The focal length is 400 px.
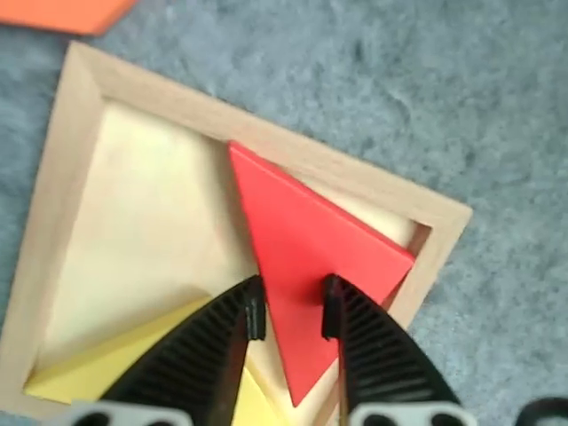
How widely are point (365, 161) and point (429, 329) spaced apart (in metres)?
0.068

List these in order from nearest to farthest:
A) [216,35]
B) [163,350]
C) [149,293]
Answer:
[163,350] → [216,35] → [149,293]

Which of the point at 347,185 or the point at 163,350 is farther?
the point at 347,185

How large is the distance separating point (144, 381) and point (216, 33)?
0.088m

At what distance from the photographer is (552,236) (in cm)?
13.7

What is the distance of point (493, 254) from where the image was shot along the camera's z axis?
138mm

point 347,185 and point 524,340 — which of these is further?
point 524,340

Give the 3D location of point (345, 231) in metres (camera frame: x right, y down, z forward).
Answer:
(0.015, 0.005, 0.121)

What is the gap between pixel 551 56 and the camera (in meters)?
0.118

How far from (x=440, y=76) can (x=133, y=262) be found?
4.31 inches

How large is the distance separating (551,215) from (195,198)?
0.117 m

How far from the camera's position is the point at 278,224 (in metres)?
0.118

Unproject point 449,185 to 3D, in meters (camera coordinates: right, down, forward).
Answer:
(0.050, -0.009, 0.129)

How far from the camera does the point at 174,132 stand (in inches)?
4.54

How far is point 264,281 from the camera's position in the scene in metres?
0.123

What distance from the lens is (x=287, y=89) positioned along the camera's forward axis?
4.57 inches

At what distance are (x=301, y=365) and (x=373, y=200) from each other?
2.39 inches

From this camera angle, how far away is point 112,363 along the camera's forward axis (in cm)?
12.9

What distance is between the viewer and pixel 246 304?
0.108m

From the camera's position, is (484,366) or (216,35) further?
(484,366)

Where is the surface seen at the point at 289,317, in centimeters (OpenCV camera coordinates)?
(-0.2, 3.3, 12.8)

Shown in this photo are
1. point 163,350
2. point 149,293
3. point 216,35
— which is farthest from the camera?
point 149,293

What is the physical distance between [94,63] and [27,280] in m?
0.069
